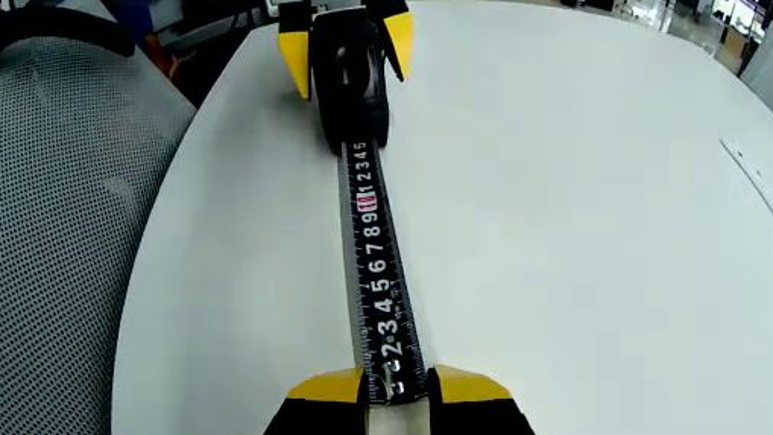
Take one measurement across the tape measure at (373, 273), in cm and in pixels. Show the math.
Physical size: about 2.6 cm
Endpoints: (347, 279), (401, 267)
Size in pixels = sqrt((401 - 347)^2 + (279 - 267)^2) = 55 px
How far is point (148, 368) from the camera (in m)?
0.124
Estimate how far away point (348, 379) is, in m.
0.093
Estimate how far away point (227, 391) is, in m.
0.121
